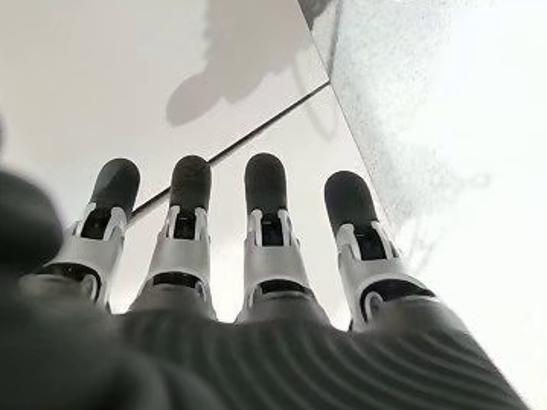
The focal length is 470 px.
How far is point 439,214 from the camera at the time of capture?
0.588 metres

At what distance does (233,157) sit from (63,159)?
0.151 meters

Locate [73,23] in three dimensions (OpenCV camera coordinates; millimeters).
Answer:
(-95, -87, 212)

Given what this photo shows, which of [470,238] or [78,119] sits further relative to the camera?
[470,238]

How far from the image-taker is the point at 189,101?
0.957 feet

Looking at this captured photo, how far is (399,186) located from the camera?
58.6 cm

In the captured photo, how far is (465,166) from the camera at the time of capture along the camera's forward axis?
0.570m

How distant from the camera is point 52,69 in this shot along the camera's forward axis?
192 mm

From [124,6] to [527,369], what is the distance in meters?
0.584

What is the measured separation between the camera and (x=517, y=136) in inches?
21.75

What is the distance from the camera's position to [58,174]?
0.589ft

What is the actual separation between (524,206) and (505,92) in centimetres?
12.4

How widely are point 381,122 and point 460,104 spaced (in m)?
0.080

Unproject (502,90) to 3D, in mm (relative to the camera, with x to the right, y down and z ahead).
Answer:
(234, -123, 542)

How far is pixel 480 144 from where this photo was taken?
56.0cm

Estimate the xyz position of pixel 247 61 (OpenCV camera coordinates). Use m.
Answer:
(-0.021, -0.120, 0.393)

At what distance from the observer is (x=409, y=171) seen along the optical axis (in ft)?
1.900

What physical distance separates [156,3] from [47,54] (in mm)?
117

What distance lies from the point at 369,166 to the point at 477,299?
18.7 cm
